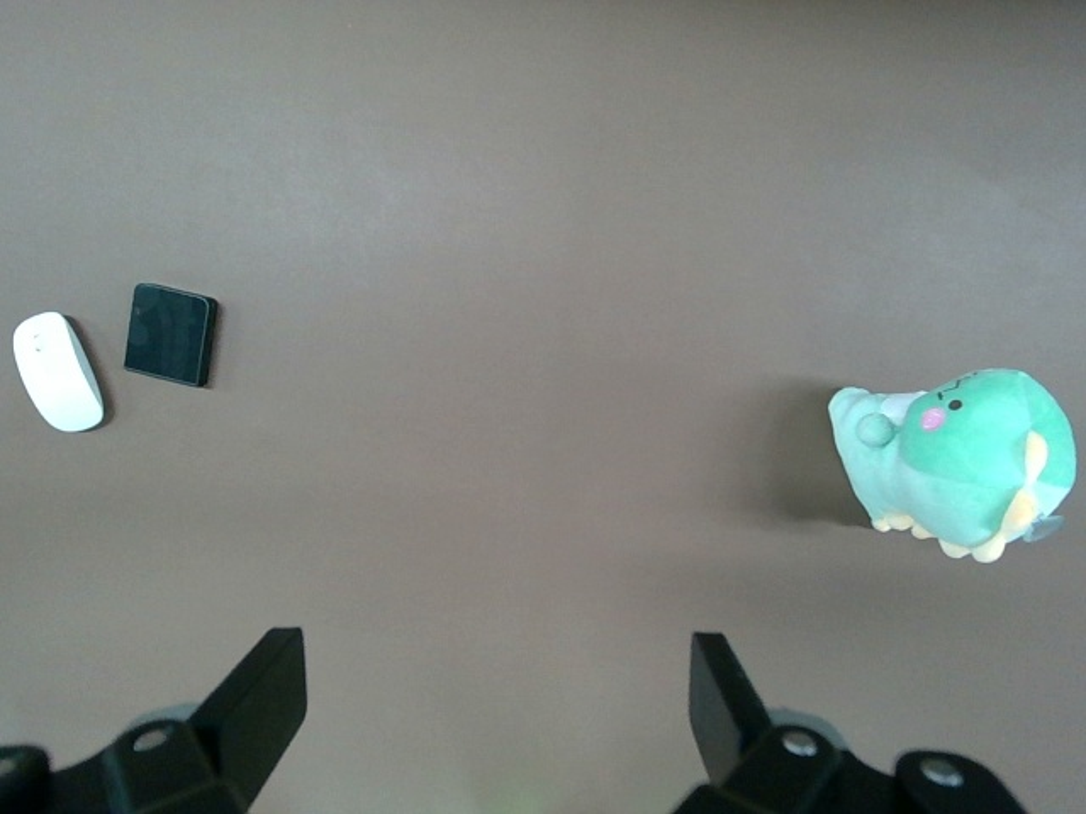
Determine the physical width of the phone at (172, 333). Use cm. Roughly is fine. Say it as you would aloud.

eight centimetres

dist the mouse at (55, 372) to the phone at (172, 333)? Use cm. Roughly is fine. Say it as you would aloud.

twelve centimetres

